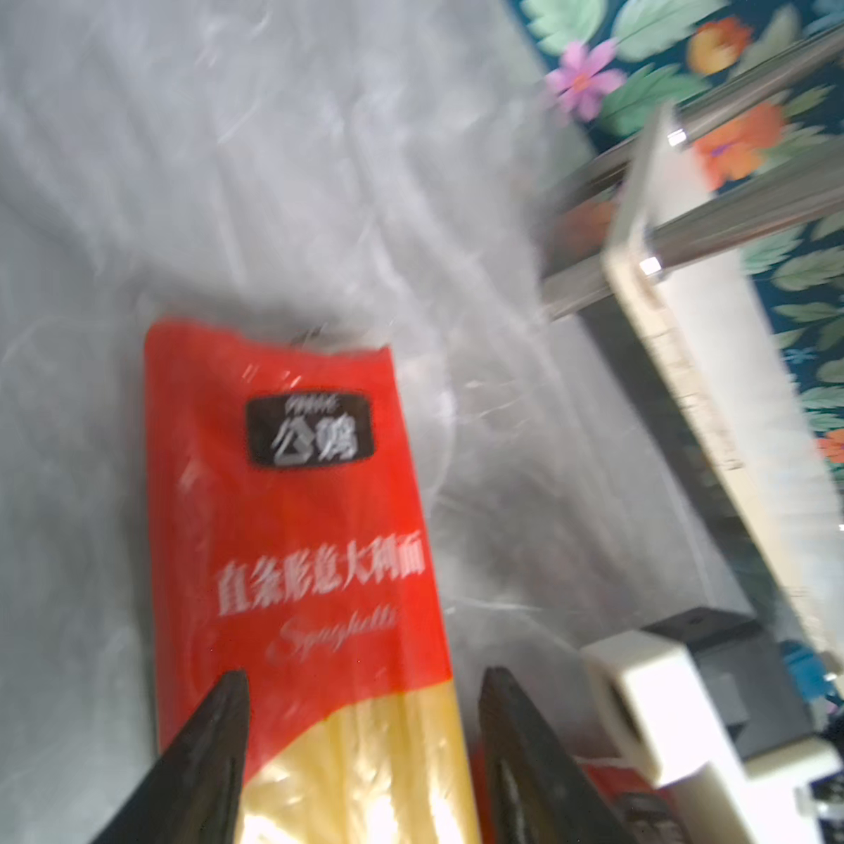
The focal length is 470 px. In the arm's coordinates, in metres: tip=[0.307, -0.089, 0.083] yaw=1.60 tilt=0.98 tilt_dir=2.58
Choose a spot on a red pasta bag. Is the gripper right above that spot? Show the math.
Red pasta bag: at (295, 593)
Spot straight below the gripper: (275, 664)
Gap right in the image ≈ 0.004 m
Gap up in the image ≈ 0.017 m
Image right, in the arm's axes = (cos(yaw), sin(yaw)) = (cos(1.60), sin(1.60)) = (-0.029, 1.000)
Image up, in the arm's axes = (-sin(yaw), cos(yaw)) = (-1.000, -0.029)
Move = gap right × image right + gap up × image up = 0.004 × (-0.029, 1.000) + 0.017 × (-1.000, -0.029) = (-0.017, 0.004) m
Target = tip + move = (0.307, -0.089) + (-0.017, 0.004) = (0.290, -0.085) m
Distance to move = √((-0.017)² + 0.004²) = 0.017 m
Lined up (within 0.02 m)? 0.017 < 0.02, so yes
